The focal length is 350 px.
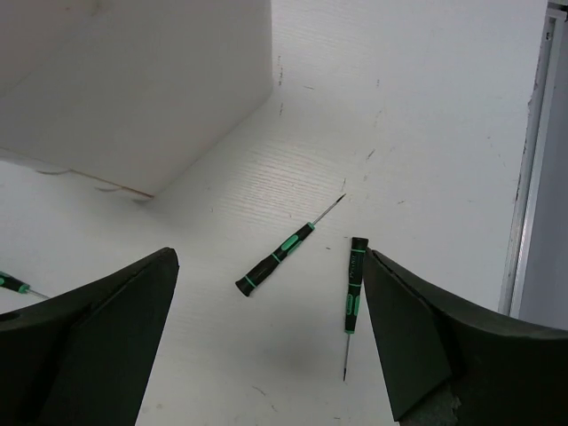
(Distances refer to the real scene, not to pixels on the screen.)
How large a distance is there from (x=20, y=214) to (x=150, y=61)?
0.912ft

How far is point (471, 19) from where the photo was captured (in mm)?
383

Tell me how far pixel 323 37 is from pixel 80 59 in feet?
0.956

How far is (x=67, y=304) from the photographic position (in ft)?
0.277

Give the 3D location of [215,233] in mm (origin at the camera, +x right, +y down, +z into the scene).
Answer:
(-72, 16, 363)

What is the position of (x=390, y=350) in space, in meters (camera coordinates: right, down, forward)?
(0.035, 0.043, 0.113)

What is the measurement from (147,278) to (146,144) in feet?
0.547

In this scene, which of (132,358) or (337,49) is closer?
(132,358)

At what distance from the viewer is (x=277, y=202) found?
36.7cm

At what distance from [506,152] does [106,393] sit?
1.391 feet

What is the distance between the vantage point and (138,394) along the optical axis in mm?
112

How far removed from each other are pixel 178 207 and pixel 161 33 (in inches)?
8.32

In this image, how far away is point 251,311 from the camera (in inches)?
14.18

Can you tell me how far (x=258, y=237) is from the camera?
14.35 inches

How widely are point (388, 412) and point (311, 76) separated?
36.4cm

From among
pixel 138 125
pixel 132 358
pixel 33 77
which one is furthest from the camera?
pixel 138 125

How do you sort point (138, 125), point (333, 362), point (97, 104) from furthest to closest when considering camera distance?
point (333, 362) → point (138, 125) → point (97, 104)

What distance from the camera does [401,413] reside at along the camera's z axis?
4.04 inches

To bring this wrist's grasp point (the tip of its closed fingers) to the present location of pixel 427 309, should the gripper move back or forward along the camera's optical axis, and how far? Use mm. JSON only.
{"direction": "back", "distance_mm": 64}

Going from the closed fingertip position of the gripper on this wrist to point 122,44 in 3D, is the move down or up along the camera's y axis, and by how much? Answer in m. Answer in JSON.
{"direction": "up", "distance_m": 0.099}

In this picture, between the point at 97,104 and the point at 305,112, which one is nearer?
the point at 97,104

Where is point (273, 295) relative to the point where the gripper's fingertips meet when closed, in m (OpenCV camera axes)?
(-0.005, 0.064, 0.212)

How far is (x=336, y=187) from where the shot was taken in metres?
0.370

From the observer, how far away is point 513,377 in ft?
0.181

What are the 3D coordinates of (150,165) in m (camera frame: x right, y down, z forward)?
(-0.112, -0.044, 0.290)

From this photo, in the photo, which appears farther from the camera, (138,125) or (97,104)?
(138,125)

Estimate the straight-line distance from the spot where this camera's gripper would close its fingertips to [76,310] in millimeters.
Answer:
81
